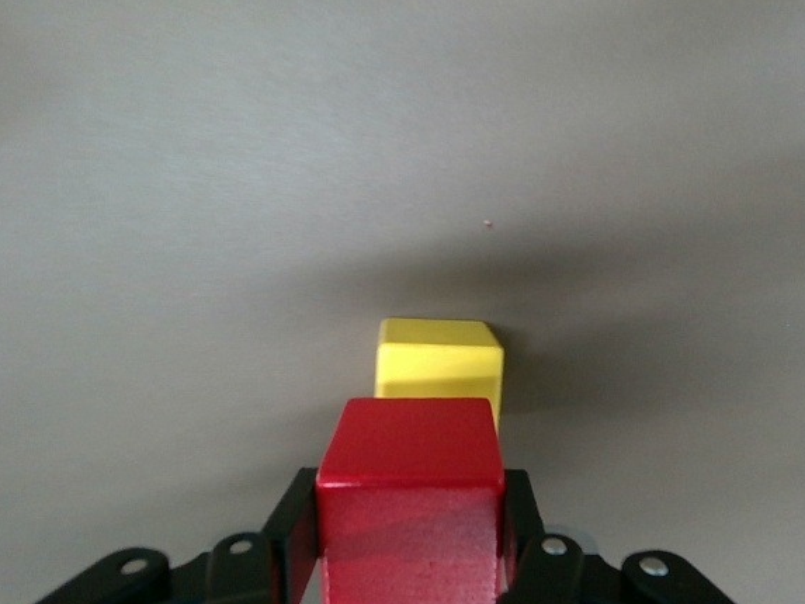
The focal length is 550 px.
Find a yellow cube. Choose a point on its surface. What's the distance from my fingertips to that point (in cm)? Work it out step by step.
Where the fingertips would meet: pixel (411, 498), depth ≈ 16.4 cm
Yellow cube: pixel (439, 364), depth ≈ 22.2 cm
Ahead = object depth - fingertip depth = 22.2 - 16.4 = 5.8 cm
Right of the fingertips ≈ 0.8 cm
Down from the fingertips ≈ -3.3 cm
Straight-line distance = √(ahead² + right² + down²) = √(5.8² + 0.8² + (-3.3)²) = 6.7 cm
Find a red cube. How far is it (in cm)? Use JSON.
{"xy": [409, 519], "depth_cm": 14.2}
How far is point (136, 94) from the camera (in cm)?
23.4
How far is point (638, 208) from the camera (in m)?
0.262
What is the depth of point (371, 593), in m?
0.147
